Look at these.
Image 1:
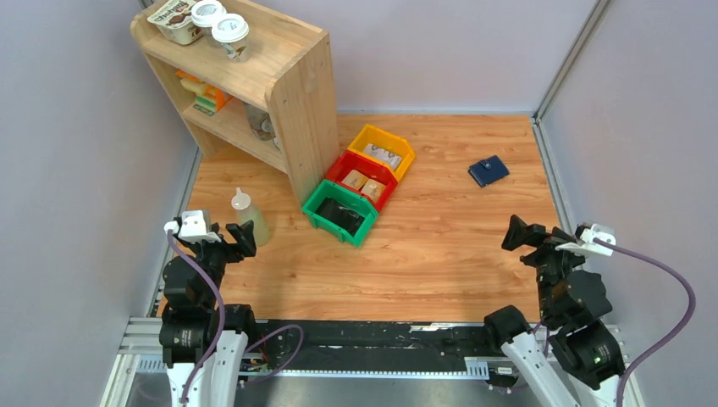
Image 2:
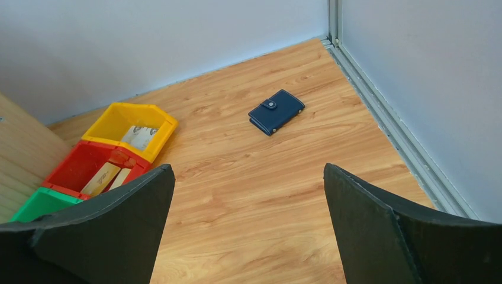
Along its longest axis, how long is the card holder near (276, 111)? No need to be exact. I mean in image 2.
Approximately 4 inches.
